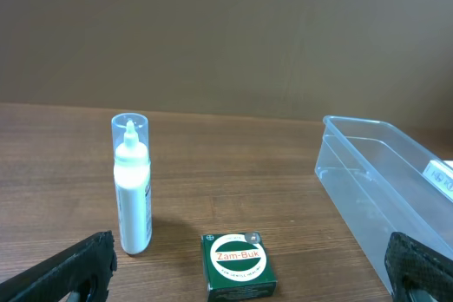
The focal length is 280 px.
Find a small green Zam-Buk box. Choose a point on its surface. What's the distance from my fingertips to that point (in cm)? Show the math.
Where the fingertips would meet: at (250, 246), depth ≈ 9.5 cm
Small green Zam-Buk box: at (240, 279), depth ≈ 25.6 cm
Forward = object depth − fingertip depth = 25.6 − 9.5 = 16.1 cm
Right of the fingertips ≈ -1.0 cm
Down from the fingertips ≈ 8.8 cm
Total distance = √(forward² + right² + down²) = √(16.1² + (-1.0)² + 8.8²) = 18.4 cm
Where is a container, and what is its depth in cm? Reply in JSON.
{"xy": [379, 160], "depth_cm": 49.1}
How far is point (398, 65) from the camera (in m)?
0.668
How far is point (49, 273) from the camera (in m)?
0.066
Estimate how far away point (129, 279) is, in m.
0.264
